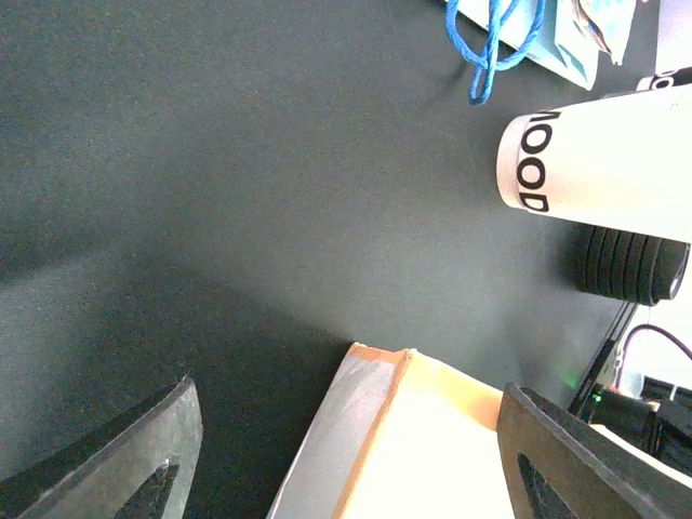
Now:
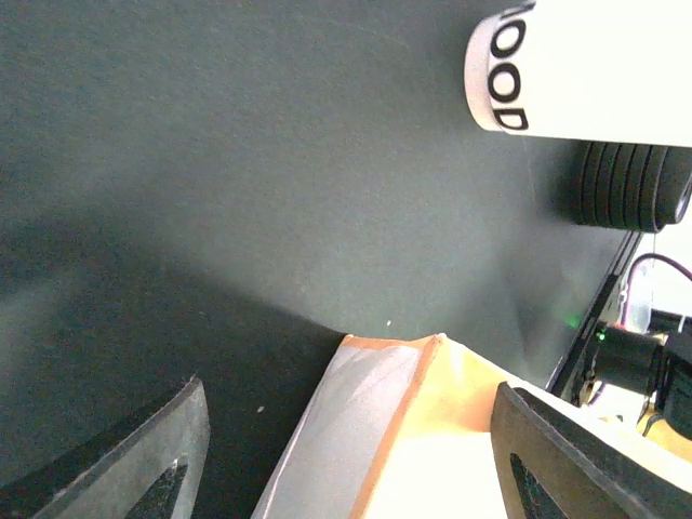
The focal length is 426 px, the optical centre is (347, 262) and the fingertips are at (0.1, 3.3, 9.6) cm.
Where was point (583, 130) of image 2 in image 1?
[596, 216]
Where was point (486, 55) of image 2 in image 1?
[516, 149]
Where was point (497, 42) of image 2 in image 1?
[527, 140]
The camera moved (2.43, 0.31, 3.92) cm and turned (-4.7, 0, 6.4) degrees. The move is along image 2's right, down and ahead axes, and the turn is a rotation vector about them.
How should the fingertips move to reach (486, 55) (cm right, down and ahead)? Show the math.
Match in image 1: (516, 149)
Lens distortion: small
With the camera's turn undone = (516, 149) rotated by (4.7, 0, -6.4) degrees = (505, 92)
Parallax in y = 92 - 55 = 37 px
Pixels from centre = 92 - 262 = -170 px
Depth = (focal length * move down - pixels from centre * move ahead) / parallax = (426 * 0.31 - (-170) * 3.92) / 37 = (132.06 - (-666.4)) / 37 = 798.46 / 37 = 21.6 cm
Right of the camera = (x - centre x) * depth / focal length = (486 - 347) * 21.6 / 426 = 7.0 cm
Down from the camera = (y - centre y) * depth / focal length = (55 - 262) * 21.6 / 426 = -10.5 cm
Offset = (right, down, depth) - fingertips = (7.0, -10.5, 21.6) - (0.1, 3.3, 9.6) = (6.9, -13.8, 12.0) cm
Between the fingers? no
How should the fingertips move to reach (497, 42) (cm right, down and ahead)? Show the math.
Match in image 1: (527, 140)
Lens distortion: small
With the camera's turn undone = (527, 140) rotated by (4.7, 0, -6.4) degrees = (515, 81)
Parallax in y = 81 - 42 = 39 px
Pixels from centre = 81 - 262 = -181 px
Depth = (focal length * move down - pixels from centre * move ahead) / parallax = (426 * 0.31 - (-181) * 3.92) / 39 = (132.06 - (-709.52)) / 39 = 841.58 / 39 = 21.6 cm
Right of the camera ~ 7.7 cm
Down from the camera ~ -11.3 cm
Offset = (right, down, depth) - fingertips = (7.7, -11.3, 21.6) - (0.1, 3.3, 9.6) = (7.6, -14.6, 12.0) cm
Between the fingers? no
